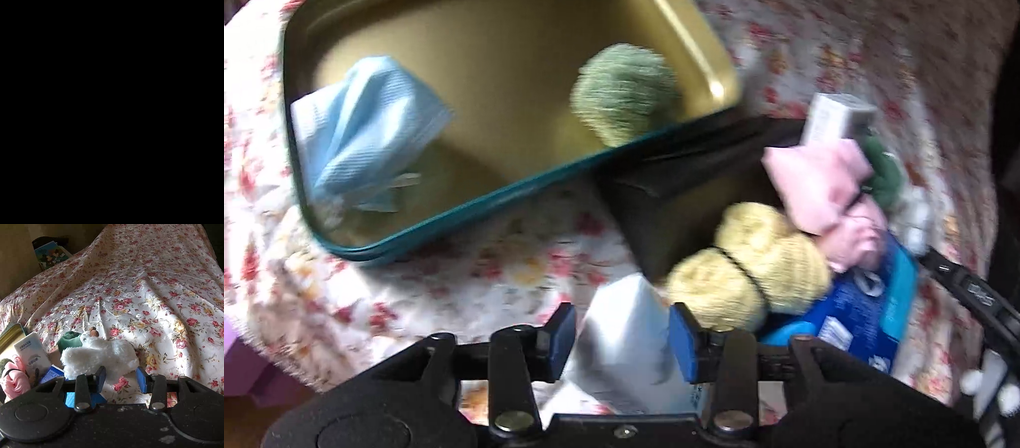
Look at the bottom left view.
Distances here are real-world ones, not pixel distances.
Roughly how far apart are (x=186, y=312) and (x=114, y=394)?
22.6 cm

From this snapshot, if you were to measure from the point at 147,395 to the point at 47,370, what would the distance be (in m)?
0.17

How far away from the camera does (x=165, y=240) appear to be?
22.11 inches

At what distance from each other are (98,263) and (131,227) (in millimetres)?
437

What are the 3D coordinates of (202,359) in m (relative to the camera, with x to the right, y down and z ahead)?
(0.143, 0.037, 0.166)

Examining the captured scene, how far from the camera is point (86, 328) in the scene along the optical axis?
0.991ft

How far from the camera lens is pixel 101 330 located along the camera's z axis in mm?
280

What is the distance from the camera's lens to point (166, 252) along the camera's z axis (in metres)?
0.54

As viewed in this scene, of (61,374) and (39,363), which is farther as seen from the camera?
(39,363)

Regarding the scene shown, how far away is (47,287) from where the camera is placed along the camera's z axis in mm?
443

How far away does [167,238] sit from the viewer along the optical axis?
558mm

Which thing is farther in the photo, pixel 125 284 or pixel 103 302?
pixel 125 284

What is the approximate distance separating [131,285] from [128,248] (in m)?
0.42

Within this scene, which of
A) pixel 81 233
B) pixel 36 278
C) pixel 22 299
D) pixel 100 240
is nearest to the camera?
pixel 22 299

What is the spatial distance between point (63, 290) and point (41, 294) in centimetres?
9.3

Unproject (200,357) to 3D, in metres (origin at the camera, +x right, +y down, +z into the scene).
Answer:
(0.142, 0.034, 0.169)

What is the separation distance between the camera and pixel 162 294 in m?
0.32

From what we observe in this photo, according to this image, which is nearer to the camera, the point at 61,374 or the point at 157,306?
the point at 61,374

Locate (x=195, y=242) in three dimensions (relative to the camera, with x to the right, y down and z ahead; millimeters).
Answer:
(477, -561, 485)

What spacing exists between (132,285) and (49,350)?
0.31m

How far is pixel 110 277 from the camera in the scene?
0.48 m

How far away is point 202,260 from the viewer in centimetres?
46.5

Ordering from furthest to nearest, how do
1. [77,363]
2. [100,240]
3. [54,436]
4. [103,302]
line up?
[100,240], [103,302], [77,363], [54,436]
